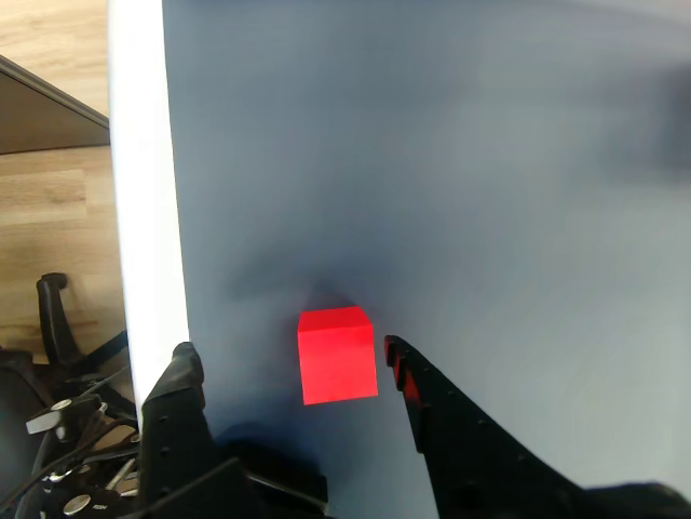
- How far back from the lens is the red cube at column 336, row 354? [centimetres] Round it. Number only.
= 15
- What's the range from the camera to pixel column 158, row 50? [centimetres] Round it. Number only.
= 18
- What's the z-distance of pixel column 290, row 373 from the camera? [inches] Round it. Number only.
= 8
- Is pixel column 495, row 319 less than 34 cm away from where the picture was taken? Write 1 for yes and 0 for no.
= 1
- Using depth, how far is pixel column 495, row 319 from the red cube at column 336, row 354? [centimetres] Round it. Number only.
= 9
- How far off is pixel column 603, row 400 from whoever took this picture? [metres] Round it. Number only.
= 0.22
